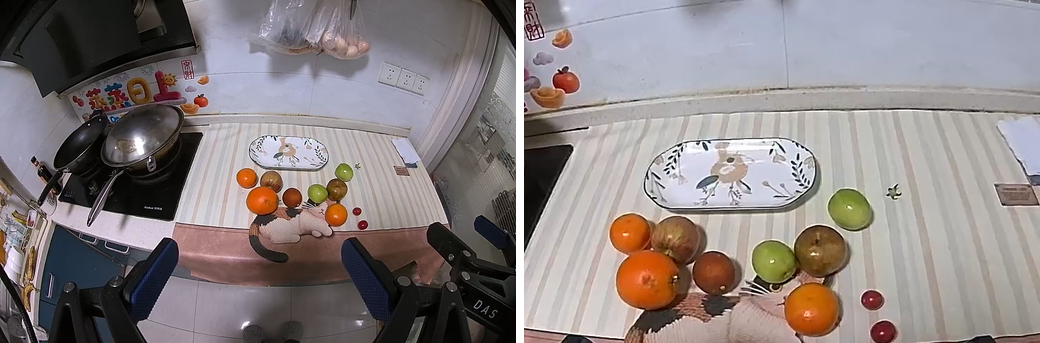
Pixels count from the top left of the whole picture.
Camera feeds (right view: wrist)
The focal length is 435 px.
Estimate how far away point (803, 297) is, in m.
0.506
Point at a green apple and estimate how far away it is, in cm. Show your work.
Position in the image: (848, 208)
Edge pixels: (837, 190), (862, 229)
Size in the image = sqrt((862 - 837)^2 + (229 - 190)^2) = 46 px
Real size ≈ 6.6 cm
Depth = focal length * real size / size in the image = 435 * 6.6 / 46 = 62.4 cm
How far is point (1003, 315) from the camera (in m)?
0.507
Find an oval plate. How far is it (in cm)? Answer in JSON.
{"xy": [732, 173], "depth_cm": 70.9}
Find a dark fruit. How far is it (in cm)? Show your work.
Position in the image: (714, 272)
Edge pixels: (692, 272), (741, 272)
Size in the image = 741 - 692 = 49 px
Real size ≈ 6.4 cm
Depth = focal length * real size / size in the image = 435 * 6.4 / 49 = 56.8 cm
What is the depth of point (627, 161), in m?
0.765
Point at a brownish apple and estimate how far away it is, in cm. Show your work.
Position in the image: (819, 251)
Edge pixels: (797, 266), (843, 237)
Size in the image = sqrt((843 - 797)^2 + (266 - 237)^2) = 54 px
Real size ≈ 7.0 cm
Depth = focal length * real size / size in the image = 435 * 7.0 / 54 = 56.4 cm
